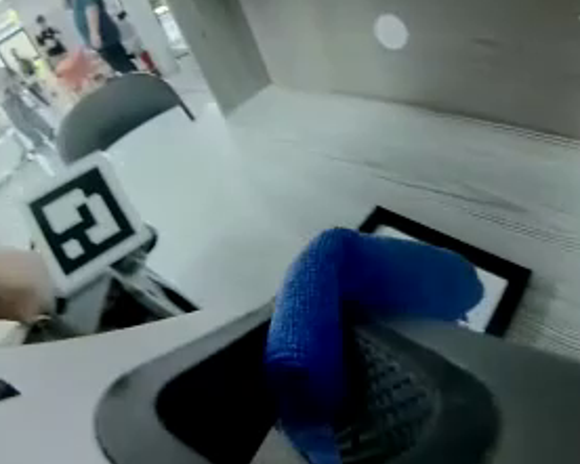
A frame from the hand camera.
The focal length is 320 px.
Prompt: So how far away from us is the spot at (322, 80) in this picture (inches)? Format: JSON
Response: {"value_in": 20}

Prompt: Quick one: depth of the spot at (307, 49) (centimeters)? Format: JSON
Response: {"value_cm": 47}

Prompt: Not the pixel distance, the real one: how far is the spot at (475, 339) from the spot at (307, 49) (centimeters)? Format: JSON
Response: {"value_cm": 52}

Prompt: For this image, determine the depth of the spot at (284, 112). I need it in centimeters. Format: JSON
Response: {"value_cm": 52}

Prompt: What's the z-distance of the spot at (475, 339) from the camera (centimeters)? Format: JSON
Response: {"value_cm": 8}

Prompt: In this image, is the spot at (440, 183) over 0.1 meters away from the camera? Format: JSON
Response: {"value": true}

